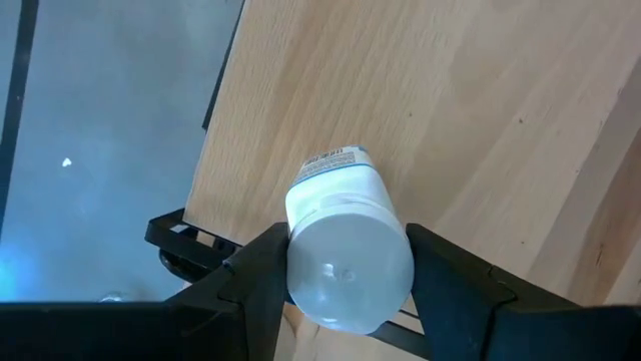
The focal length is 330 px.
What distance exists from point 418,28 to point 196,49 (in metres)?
1.04

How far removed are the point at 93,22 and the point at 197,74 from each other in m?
0.38

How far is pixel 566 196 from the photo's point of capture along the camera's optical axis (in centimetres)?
16.5

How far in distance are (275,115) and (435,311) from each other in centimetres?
13.1

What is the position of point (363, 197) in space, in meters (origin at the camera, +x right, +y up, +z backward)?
(0.013, -0.005, -0.108)

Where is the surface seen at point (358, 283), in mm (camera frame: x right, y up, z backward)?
(11, -30, -97)

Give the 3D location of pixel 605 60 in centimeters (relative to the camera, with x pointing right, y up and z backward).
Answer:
(13.5, 5.8, -15.3)

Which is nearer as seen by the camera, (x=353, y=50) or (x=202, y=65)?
(x=353, y=50)

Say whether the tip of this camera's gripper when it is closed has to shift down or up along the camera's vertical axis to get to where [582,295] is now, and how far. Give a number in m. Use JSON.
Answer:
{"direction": "down", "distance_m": 0.091}

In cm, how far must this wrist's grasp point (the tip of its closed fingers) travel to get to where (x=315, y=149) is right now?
8.0

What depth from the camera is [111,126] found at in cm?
110.1

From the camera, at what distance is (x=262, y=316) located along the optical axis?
71 millimetres

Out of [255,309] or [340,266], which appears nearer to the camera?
[255,309]

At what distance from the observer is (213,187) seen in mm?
190

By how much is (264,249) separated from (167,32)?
1.16m

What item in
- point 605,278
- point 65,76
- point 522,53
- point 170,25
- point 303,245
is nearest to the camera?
point 303,245

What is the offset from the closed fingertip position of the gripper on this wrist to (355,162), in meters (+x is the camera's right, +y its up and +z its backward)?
(0.003, 0.027, -0.022)

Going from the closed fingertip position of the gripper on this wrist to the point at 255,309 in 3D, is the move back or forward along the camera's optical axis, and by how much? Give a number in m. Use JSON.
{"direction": "back", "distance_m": 0.044}

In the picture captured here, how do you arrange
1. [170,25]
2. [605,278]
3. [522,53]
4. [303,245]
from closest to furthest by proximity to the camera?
[303,245], [522,53], [605,278], [170,25]

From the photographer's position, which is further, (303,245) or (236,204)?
(236,204)

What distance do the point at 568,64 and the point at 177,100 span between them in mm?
1108

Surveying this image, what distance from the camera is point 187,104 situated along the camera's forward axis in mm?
1065

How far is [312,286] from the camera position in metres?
0.10

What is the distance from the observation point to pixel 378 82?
16.9 cm

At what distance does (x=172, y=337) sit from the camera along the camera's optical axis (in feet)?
0.12

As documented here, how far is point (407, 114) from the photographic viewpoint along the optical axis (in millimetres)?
170

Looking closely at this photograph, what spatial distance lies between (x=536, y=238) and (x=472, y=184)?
0.04 metres
